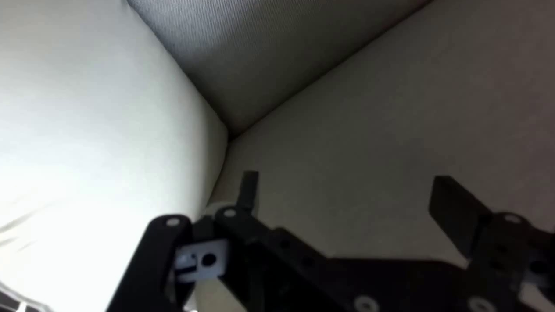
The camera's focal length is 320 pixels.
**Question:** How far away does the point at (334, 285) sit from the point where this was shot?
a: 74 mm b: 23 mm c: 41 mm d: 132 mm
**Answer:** a

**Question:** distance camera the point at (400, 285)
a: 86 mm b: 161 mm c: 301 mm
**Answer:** a

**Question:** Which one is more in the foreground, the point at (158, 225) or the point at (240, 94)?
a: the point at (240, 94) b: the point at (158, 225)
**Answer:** b

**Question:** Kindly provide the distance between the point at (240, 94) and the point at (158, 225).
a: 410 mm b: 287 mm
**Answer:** b

